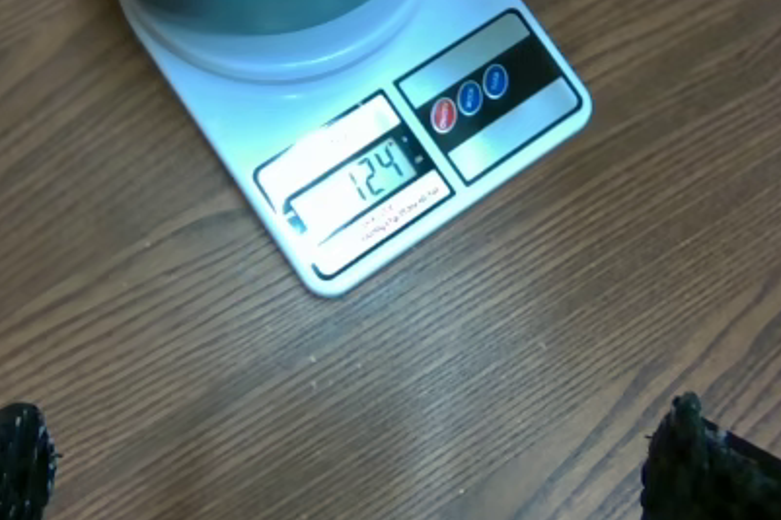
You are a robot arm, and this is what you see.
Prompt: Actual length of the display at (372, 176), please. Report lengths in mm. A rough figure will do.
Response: 53 millimeters

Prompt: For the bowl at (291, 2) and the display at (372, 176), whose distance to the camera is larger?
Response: the display

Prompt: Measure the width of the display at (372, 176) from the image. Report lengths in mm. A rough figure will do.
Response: 20 millimeters

